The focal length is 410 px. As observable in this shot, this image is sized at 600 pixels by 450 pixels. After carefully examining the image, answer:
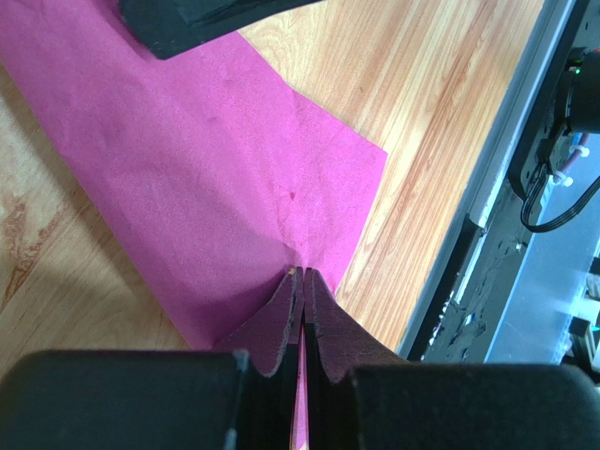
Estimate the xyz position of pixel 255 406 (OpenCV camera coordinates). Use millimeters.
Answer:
(-5, 19, 43)

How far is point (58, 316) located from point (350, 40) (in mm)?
133

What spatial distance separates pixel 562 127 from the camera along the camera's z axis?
32.4 cm

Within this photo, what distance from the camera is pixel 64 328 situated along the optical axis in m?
0.104

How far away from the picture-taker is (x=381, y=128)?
18.0 centimetres

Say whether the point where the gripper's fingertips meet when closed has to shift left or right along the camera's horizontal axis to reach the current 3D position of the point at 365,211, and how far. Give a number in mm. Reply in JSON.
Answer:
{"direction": "right", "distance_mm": 28}

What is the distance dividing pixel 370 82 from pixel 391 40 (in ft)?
0.070

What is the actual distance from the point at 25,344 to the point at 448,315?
0.252m

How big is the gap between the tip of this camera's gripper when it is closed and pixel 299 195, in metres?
0.031

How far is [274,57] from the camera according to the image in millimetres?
131

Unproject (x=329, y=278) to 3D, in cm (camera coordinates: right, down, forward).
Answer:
(1.2, 2.2, 16.6)

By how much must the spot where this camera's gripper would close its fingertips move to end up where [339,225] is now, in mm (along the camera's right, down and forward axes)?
(15, -20, 16)

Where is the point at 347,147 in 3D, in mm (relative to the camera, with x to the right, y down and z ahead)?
(19, -31, 161)

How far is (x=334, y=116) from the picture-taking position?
15.3cm

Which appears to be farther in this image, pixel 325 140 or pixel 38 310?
pixel 325 140

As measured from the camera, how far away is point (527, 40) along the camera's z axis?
27.9 cm

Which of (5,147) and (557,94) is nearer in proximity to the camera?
(5,147)

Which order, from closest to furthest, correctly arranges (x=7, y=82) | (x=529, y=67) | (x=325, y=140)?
(x=7, y=82), (x=325, y=140), (x=529, y=67)

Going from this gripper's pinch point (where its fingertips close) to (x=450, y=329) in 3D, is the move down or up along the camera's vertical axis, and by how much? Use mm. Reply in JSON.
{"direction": "down", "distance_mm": 55}

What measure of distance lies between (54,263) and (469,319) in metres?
0.288

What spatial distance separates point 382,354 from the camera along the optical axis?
0.075 m

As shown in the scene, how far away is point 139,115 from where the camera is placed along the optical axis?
0.315ft

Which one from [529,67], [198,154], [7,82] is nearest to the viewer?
[7,82]

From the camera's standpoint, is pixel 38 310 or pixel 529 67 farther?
pixel 529 67

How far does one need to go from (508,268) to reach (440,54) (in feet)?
0.703

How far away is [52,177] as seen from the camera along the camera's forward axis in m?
0.094
